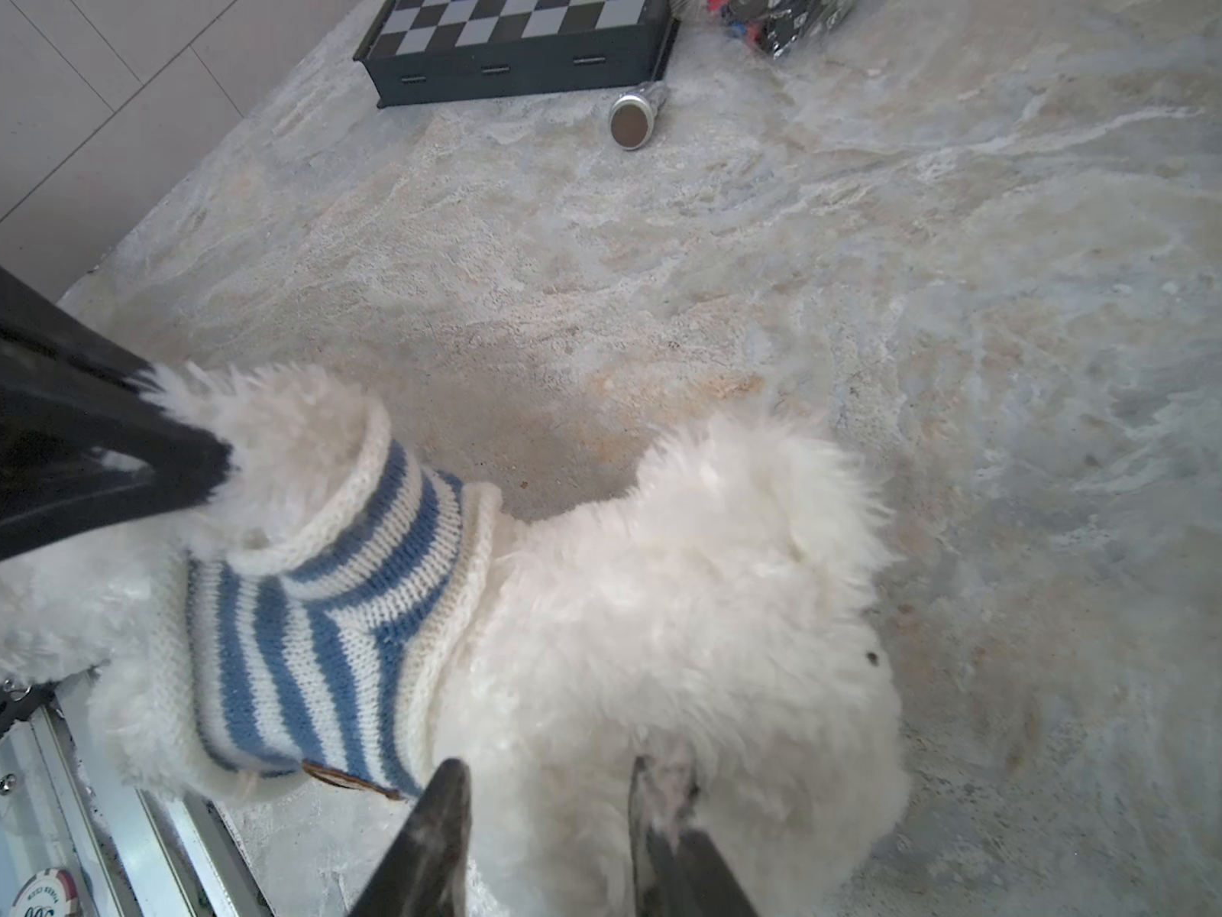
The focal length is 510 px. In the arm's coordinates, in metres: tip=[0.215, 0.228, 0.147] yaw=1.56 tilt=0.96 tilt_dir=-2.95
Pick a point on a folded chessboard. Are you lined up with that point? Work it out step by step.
Folded chessboard: at (508, 39)
Spot straight below the gripper: (564, 785)
Error right in the image ≈ -0.041 m
Error up in the image ≈ 0.440 m
Image right, in the arm's axes = (cos(yaw), sin(yaw)) = (cos(1.56), sin(1.56)) = (0.011, 1.000)
Image up, in the arm's axes = (-sin(yaw), cos(yaw)) = (-1.000, 0.011)
Move = error right · image right + error up · image up = -0.041 · (0.011, 1.000) + 0.440 · (-1.000, 0.011) = (-0.440, -0.036) m
Target = tip + move = (0.215, 0.228) + (-0.440, -0.036) = (-0.225, 0.192) m
Length of the move = √((-0.440)² + (-0.036)²) = 0.441 m
Lined up (within 0.02 m)? 0.441 ≥ 0.02, so no
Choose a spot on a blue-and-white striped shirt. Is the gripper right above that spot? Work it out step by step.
Blue-and-white striped shirt: at (324, 627)
Spot straight below the gripper: (564, 785)
Error right in the image ≈ -0.055 m
Error up in the image ≈ 0.032 m
Image right, in the arm's axes = (cos(yaw), sin(yaw)) = (cos(1.56), sin(1.56)) = (0.011, 1.000)
Image up, in the arm's axes = (-sin(yaw), cos(yaw)) = (-1.000, 0.011)
Move = error right · image right + error up · image up = -0.055 · (0.011, 1.000) + 0.032 · (-1.000, 0.011) = (-0.033, -0.055) m
Target = tip + move = (0.215, 0.228) + (-0.033, -0.055) = (0.182, 0.173) m
Length of the move = √((-0.033)² + (-0.055)²) = 0.064 m
Lined up (within 0.02 m)? 0.064 ≥ 0.02, so no
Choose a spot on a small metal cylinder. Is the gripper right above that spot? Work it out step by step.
Small metal cylinder: at (630, 123)
Spot straight below the gripper: (564, 785)
Error right in the image ≈ 0.035 m
Error up in the image ≈ 0.347 m
Image right, in the arm's axes = (cos(yaw), sin(yaw)) = (cos(1.56), sin(1.56)) = (0.011, 1.000)
Image up, in the arm's axes = (-sin(yaw), cos(yaw)) = (-1.000, 0.011)
Move = error right · image right + error up · image up = 0.035 · (0.011, 1.000) + 0.347 · (-1.000, 0.011) = (-0.347, 0.039) m
Target = tip + move = (0.215, 0.228) + (-0.347, 0.039) = (-0.132, 0.267) m
Length of the move = √((-0.347)² + 0.039²) = 0.349 m
Lined up (within 0.02 m)? 0.349 ≥ 0.02, so no
